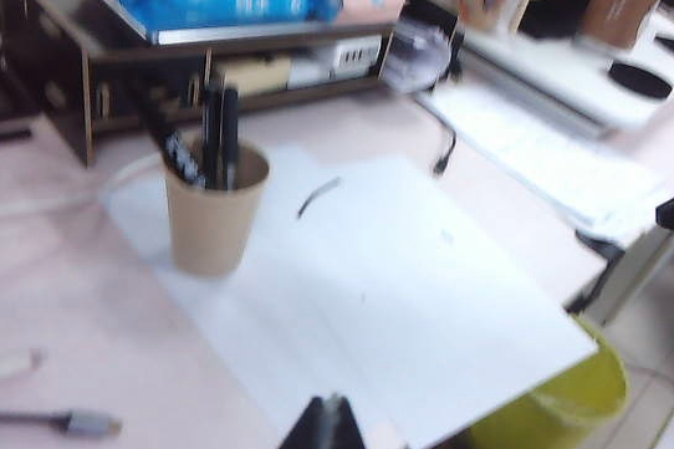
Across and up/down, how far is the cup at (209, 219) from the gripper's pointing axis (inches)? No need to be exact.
The alignment correction needed for the cup at (209, 219) in the gripper's frame is 5 inches to the left and 5 inches down.
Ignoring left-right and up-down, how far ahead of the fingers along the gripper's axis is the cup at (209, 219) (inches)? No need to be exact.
10 inches forward.
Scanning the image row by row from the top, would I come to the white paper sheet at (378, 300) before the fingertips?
Yes.
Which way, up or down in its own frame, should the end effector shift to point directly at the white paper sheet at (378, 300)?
In the gripper frame, pointing straight at the white paper sheet at (378, 300) requires the gripper to move down.
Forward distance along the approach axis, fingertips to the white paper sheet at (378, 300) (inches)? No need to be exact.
Approximately 12 inches.
